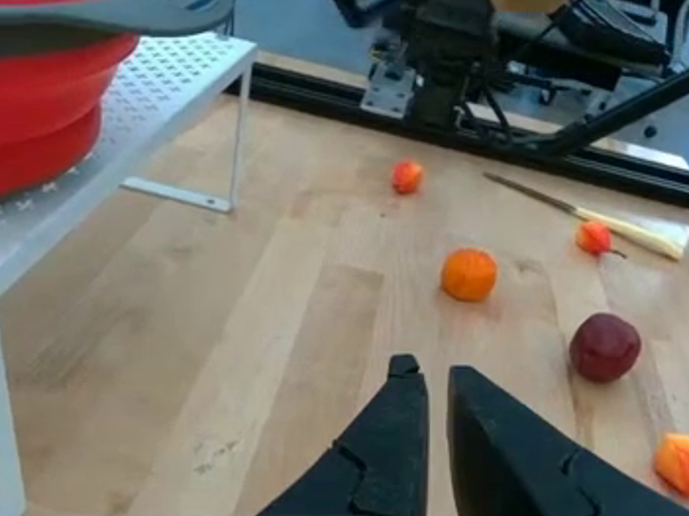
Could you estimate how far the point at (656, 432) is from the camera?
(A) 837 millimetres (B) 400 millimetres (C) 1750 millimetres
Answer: B
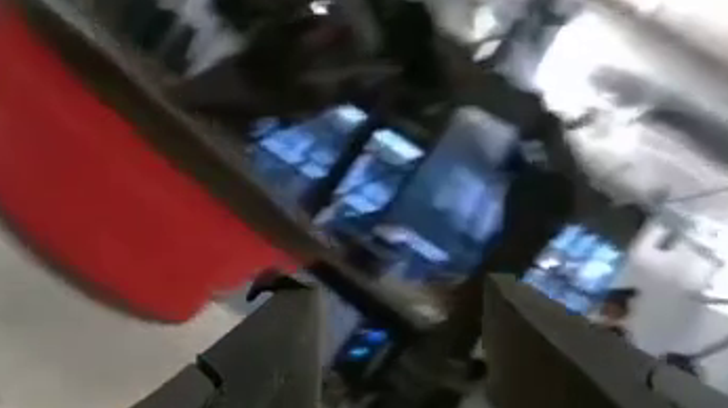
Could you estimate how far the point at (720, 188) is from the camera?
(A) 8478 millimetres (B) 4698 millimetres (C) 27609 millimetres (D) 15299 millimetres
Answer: B
